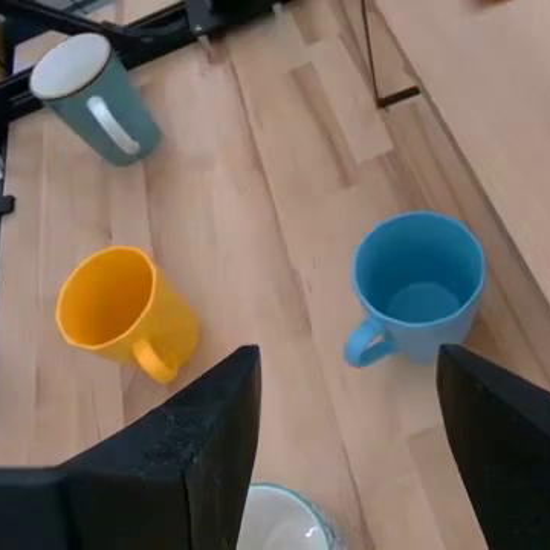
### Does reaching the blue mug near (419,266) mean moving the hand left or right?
right

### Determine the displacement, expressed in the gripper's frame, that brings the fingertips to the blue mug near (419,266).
right: 0.080 m, down: 0.074 m, forward: 0.282 m

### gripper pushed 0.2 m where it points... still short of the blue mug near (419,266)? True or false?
true

